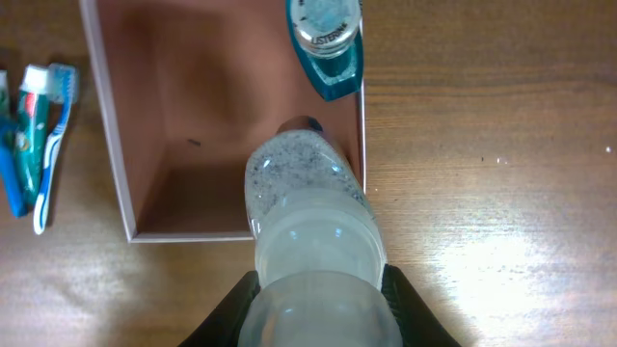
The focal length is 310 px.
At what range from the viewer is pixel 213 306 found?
0.371 m

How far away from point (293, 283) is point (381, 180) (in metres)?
0.271

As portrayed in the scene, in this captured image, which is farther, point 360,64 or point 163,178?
point 163,178

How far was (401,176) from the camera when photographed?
12.91 inches

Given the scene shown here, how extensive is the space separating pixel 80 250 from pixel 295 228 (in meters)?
0.376

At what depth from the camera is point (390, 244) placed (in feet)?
1.129

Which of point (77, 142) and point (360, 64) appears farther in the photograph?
point (77, 142)

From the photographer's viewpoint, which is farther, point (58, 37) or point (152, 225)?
point (58, 37)

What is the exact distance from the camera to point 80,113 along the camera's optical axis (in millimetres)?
324

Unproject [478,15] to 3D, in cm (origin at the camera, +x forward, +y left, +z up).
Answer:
(29.3, -16.3, 14.8)

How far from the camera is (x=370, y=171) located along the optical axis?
0.328m

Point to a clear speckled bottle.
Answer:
[308, 222]

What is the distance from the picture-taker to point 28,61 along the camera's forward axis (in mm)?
315

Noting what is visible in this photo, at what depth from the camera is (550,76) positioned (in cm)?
30.2

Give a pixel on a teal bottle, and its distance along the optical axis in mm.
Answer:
[328,39], 137 mm

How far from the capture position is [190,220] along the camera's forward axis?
0.988ft

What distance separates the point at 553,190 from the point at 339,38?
1.049 feet

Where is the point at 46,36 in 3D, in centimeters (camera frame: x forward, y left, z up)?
(30.9, 25.8, 13.6)
